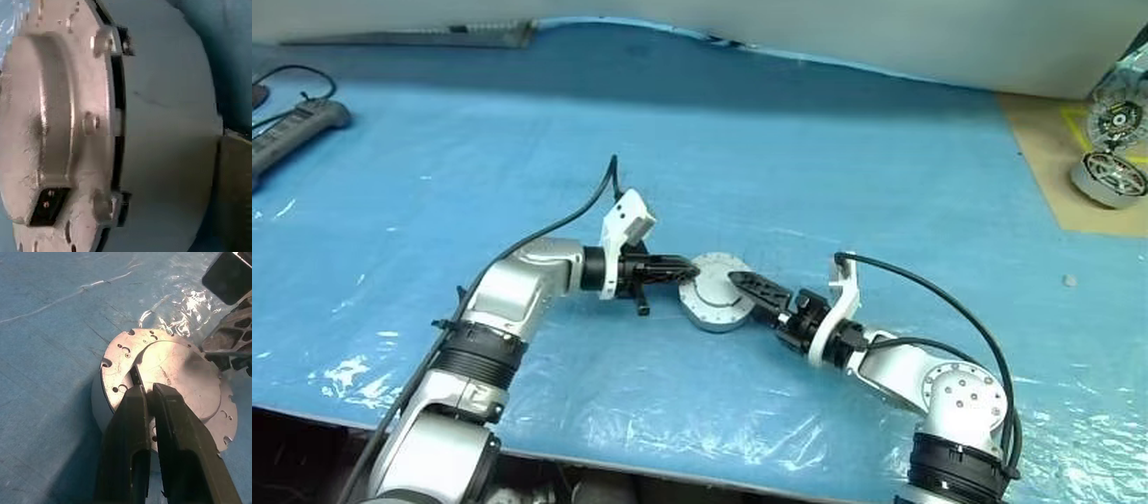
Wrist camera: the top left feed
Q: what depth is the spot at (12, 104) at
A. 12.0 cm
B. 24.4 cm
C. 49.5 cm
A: A
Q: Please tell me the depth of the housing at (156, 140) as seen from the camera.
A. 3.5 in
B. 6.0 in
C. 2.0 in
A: A
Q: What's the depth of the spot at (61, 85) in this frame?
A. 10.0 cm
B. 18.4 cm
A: A
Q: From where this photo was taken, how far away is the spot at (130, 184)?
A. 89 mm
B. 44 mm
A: A
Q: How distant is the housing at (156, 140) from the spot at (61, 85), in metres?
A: 0.027 m
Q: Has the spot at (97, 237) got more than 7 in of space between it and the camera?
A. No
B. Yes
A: A
